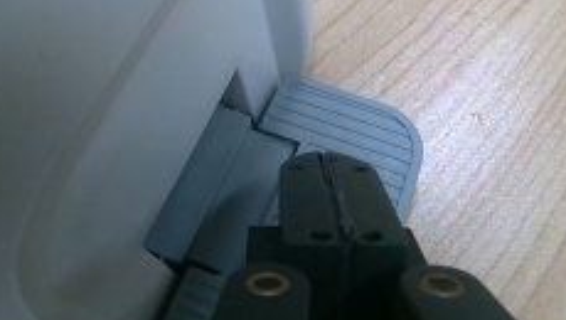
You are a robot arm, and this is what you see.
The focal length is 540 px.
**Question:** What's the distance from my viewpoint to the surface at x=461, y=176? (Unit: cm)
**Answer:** ~12.7 cm

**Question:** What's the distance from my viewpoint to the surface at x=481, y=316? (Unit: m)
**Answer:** ~0.063 m

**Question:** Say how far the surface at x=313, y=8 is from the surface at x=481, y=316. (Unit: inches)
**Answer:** ~4.3 in

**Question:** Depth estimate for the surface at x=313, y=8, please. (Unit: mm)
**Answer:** ~153 mm

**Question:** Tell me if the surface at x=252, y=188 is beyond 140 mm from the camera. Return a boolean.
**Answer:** false

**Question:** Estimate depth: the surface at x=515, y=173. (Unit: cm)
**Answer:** ~12.5 cm

